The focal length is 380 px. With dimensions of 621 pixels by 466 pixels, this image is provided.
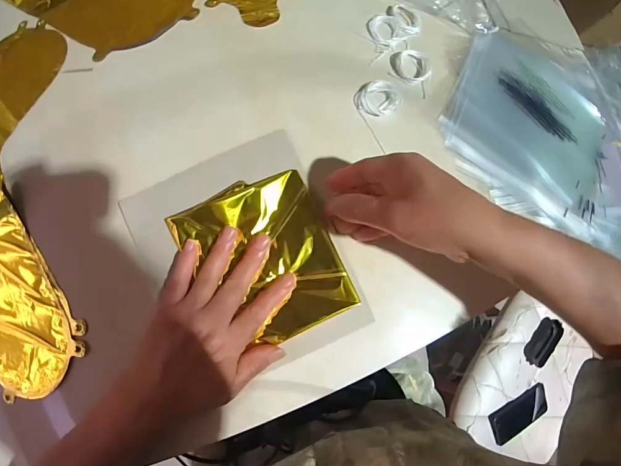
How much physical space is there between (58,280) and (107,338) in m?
0.075

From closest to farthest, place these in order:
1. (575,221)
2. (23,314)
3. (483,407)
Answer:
(23,314) < (575,221) < (483,407)

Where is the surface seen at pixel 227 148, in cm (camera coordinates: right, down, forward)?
(-7.4, -7.9, 34.1)

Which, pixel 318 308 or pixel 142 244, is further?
pixel 318 308

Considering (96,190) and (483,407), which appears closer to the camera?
(96,190)

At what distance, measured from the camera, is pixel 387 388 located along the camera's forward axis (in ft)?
1.544

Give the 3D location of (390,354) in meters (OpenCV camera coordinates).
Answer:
(0.074, 0.107, 0.329)

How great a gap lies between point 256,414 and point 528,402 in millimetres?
1039

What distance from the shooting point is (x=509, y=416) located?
0.932m

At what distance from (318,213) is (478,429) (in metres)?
0.621

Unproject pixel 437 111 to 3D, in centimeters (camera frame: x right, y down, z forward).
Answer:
(13.6, -13.1, 37.8)

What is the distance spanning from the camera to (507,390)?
2.256 ft

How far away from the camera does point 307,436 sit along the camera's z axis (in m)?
0.336

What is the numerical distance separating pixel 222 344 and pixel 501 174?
12.80 inches

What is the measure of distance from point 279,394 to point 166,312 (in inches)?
4.75

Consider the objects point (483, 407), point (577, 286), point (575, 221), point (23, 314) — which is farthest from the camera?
point (483, 407)

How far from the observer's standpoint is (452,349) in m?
1.080

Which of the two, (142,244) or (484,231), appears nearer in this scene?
(484,231)

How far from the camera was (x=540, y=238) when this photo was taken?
0.226 meters

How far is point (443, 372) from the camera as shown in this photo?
103.9 centimetres

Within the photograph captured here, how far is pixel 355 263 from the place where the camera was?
1.106ft

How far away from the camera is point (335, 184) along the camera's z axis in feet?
1.051

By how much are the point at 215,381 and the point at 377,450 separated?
0.146 metres
